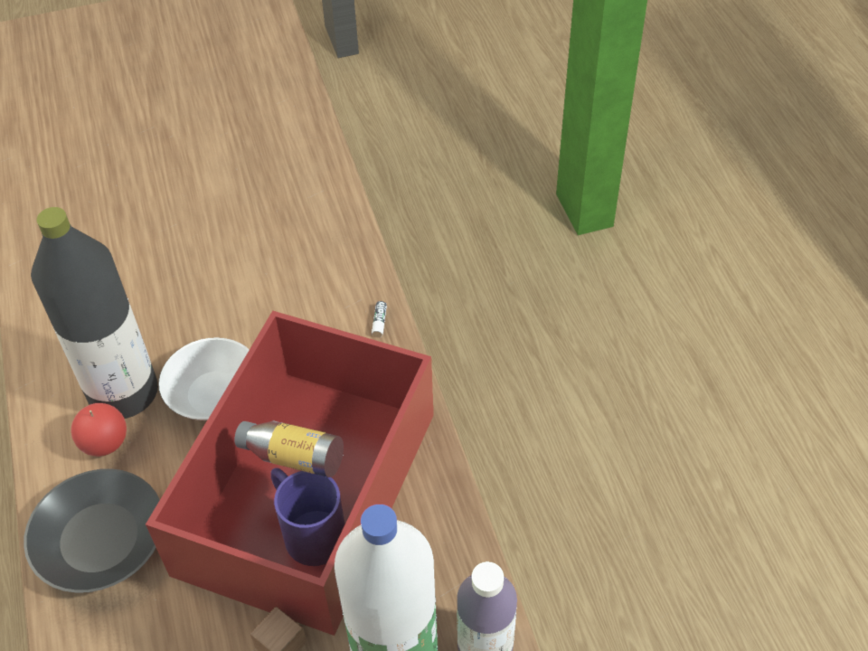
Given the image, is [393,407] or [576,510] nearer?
[393,407]

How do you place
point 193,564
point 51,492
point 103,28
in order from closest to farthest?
point 193,564 < point 51,492 < point 103,28

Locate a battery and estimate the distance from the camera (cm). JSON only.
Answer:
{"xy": [379, 319], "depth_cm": 145.9}

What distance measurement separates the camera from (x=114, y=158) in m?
1.676

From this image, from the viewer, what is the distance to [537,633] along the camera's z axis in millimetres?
2003

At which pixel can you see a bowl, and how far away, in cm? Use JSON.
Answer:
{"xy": [200, 375], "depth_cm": 142.2}

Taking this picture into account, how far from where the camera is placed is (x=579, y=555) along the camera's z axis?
209.5cm

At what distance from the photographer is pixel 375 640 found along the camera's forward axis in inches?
40.81

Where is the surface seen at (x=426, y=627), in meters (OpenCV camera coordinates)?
(-0.007, 0.280, 1.054)

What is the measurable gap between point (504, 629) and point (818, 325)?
153.1cm

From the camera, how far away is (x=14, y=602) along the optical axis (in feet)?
6.761

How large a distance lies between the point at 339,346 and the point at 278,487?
0.637 ft

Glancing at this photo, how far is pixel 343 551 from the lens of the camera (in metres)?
0.998

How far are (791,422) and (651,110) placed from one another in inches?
37.42

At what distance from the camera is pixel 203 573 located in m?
1.211

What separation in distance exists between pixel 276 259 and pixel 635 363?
104.8 centimetres

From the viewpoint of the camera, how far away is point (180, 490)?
120.6 centimetres

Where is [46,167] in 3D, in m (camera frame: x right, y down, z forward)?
(-0.569, -0.232, 1.667)

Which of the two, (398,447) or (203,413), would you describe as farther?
(203,413)
